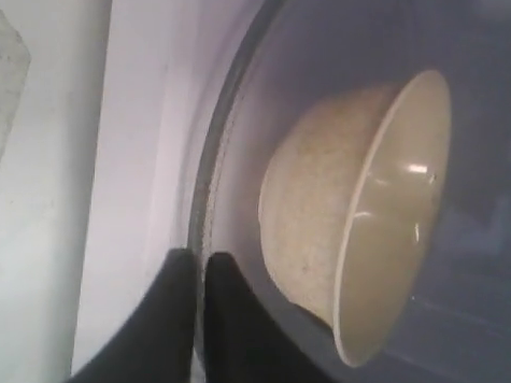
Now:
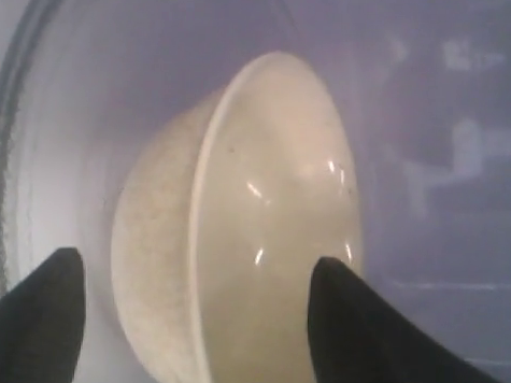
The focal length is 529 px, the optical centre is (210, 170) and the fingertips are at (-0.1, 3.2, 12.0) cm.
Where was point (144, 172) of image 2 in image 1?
[323, 121]
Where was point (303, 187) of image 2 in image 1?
[403, 181]
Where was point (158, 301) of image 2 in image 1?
[314, 209]
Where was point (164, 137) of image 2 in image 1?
[339, 102]
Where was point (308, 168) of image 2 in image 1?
[410, 167]
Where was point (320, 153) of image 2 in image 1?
[422, 159]
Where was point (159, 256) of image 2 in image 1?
[326, 179]
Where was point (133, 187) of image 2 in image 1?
[309, 130]
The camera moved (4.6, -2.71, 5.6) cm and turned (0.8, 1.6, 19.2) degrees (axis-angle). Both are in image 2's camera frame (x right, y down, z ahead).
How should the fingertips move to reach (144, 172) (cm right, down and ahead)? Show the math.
Same point in image 1: (323, 121)
Lens distortion: small
Without the rotation = (323, 121) rotated by (-0.8, -1.6, -19.2) degrees = (287, 97)
Parallax in x = 287 - 144 = 143 px
Pixels from centre = 287 - 210 = 77 px
Depth = (focal length * move right - pixels from centre * move ahead) / parallax = (529 * 4.6 - 77 * 5.6) / 143 = (2433.4 - 431.2) / 143 = 2002.2 / 143 = 14.0 cm
Right of the camera = (x - centre x) * depth / focal length = (144 - 210) * 14.0 / 529 = -1.7 cm
Down from the camera = (y - centre y) * depth / focal length = (172 - 170) * 14.0 / 529 = 0.1 cm
Offset = (right, down, depth) - fingertips = (-1.7, 0.1, 14.0) - (-0.1, 3.2, 12.0) = (-1.6, -3.1, 2.0) cm
Is that point where the fingertips would close? no
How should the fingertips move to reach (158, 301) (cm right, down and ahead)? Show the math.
Same point in image 1: (314, 209)
Lens distortion: small
Without the rotation = (314, 209) rotated by (-0.8, -1.6, -19.2) degrees = (307, 182)
Parallax in x = 307 - 158 = 149 px
Pixels from centre = 307 - 210 = 97 px
Depth = (focal length * move right - pixels from centre * move ahead) / parallax = (529 * 4.6 - 97 * 5.6) / 149 = (2433.4 - 543.2) / 149 = 1890.2 / 149 = 12.7 cm
Right of the camera = (x - centre x) * depth / focal length = (158 - 210) * 12.7 / 529 = -1.2 cm
Down from the camera = (y - centre y) * depth / focal length = (301 - 170) * 12.7 / 529 = 3.1 cm
Offset = (right, down, depth) - fingertips = (-1.2, 3.1, 12.7) - (-0.1, 3.2, 12.0) = (-1.1, -0.1, 0.7) cm
Is that point where the fingertips would close? maybe
